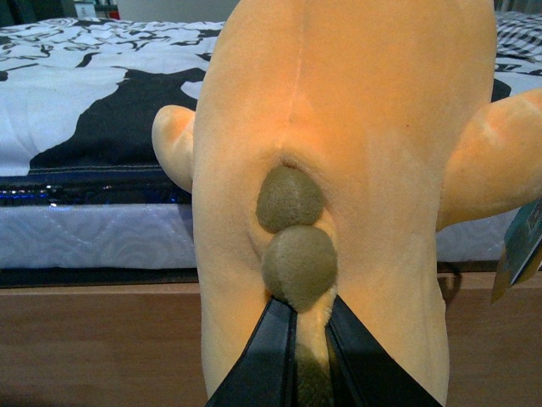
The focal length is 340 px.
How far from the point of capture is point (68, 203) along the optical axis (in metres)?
0.230

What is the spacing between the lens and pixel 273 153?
8.3cm

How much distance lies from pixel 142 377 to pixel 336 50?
0.312m

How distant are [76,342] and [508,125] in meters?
0.324

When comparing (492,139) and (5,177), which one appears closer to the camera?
(492,139)

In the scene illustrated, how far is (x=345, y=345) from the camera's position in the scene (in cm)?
6.9

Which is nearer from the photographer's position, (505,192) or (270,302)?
(270,302)

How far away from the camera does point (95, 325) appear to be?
26.7 cm

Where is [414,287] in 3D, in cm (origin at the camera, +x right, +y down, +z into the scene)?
(4.6, 2.6, 10.7)

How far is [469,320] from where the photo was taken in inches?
10.67

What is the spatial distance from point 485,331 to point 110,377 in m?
0.325

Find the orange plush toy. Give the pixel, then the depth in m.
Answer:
[339,126], 0.088 m

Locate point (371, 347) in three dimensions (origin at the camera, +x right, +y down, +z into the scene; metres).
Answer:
(0.021, 0.029, 0.068)

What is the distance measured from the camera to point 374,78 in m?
0.094

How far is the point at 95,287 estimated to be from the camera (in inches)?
10.16

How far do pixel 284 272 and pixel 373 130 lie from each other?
0.152 ft

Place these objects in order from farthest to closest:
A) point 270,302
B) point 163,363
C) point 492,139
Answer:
point 163,363, point 492,139, point 270,302

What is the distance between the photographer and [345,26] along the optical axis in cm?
9.3
